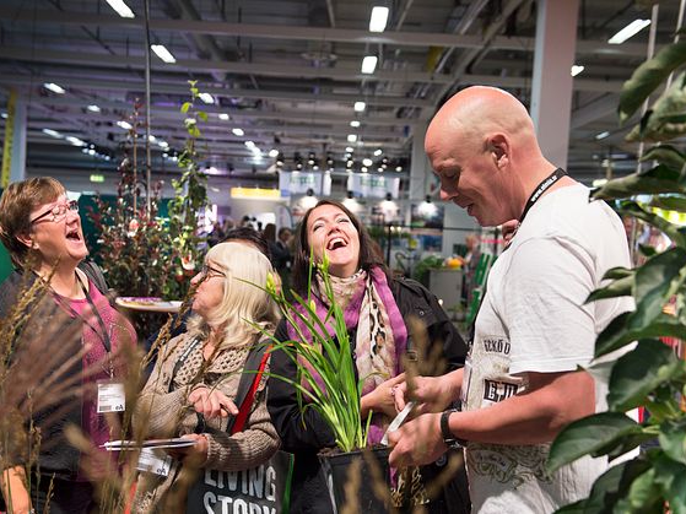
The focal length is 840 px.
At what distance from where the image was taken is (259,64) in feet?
50.5

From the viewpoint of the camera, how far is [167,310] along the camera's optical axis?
5100 mm

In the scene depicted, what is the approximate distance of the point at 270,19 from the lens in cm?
1414

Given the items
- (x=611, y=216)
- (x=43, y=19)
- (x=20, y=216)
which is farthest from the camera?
(x=43, y=19)

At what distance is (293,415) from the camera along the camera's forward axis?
2.38m

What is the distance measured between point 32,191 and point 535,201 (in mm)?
1713

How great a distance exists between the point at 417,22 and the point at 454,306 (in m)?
5.34

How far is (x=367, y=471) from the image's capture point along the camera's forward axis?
4.85 ft

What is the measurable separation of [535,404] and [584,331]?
0.14 metres

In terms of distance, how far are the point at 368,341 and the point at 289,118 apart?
19.5 meters

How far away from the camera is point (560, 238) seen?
1337mm

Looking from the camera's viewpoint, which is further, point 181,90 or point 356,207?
point 356,207

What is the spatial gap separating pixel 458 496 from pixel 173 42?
15348mm

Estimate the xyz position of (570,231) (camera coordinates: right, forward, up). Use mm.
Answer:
(364, 1348, 41)

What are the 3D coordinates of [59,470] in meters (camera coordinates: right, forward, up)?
(-0.74, 2.22, -0.56)

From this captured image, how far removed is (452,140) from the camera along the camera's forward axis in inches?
59.6

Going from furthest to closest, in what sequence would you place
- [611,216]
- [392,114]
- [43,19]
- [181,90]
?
[392,114]
[181,90]
[43,19]
[611,216]

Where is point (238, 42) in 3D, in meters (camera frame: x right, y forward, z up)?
(-1.91, 15.47, 3.93)

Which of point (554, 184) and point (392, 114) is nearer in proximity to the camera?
point (554, 184)

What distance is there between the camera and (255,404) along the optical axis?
2.54 m

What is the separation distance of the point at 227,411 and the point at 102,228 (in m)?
3.37

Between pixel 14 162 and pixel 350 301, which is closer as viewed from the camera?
pixel 350 301

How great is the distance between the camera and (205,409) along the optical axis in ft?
7.84
